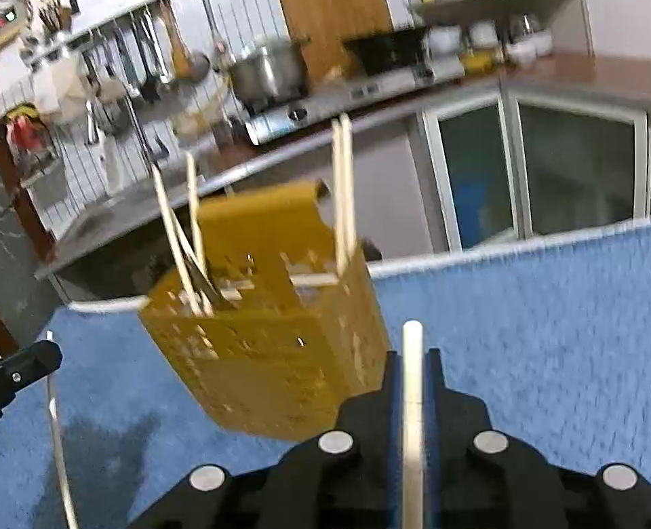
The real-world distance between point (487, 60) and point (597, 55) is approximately 0.46 m.
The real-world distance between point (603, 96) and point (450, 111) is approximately 0.47 m.
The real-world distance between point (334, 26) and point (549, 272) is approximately 1.46 m.
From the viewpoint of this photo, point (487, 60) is 1.33 m away.
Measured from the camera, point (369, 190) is 1.26 m away.
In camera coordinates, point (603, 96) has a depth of 0.80 m.
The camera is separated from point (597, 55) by 1.21 m.
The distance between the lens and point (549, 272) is 0.36 m.
